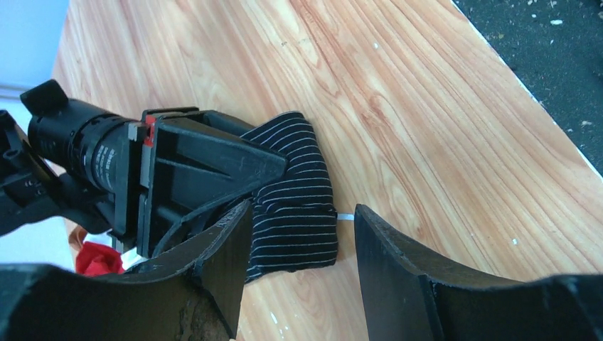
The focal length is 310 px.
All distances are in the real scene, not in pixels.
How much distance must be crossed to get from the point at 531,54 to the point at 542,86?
0.63 inches

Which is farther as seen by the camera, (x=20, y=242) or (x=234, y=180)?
(x=20, y=242)

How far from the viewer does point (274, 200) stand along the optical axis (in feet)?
0.613

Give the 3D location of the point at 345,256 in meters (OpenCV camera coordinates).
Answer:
(0.024, 0.051, 0.190)

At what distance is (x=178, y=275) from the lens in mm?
64

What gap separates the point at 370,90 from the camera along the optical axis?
6.80 inches

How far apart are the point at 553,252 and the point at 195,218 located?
187mm

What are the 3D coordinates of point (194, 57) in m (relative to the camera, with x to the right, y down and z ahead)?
(-0.104, -0.108, 0.283)

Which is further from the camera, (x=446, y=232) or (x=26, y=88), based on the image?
(x=26, y=88)

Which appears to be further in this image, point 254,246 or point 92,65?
point 92,65

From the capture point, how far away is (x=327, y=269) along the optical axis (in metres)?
0.199

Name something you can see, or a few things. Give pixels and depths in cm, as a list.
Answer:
- underwear (303, 189): 18.5 cm

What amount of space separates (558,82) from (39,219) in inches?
12.81

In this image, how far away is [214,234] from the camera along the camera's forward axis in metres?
0.100

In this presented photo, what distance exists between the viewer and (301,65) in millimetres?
202

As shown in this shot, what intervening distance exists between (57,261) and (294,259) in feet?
1.990

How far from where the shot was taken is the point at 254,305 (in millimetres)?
247

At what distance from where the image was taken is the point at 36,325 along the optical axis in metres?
0.032
